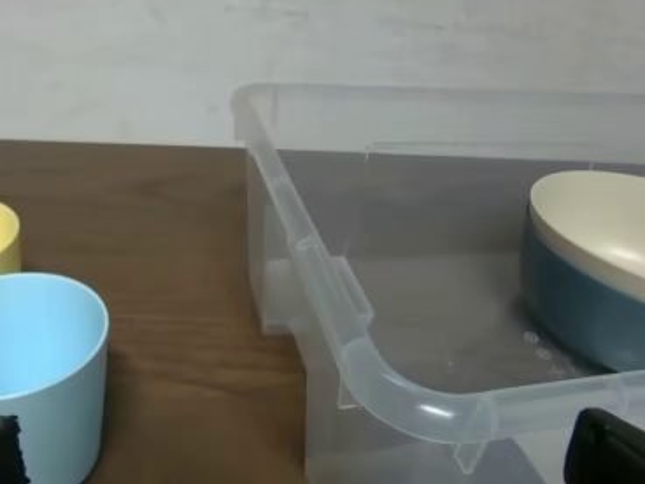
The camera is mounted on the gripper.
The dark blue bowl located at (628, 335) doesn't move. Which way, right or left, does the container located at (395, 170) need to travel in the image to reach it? Right
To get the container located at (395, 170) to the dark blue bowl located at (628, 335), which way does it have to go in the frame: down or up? Down
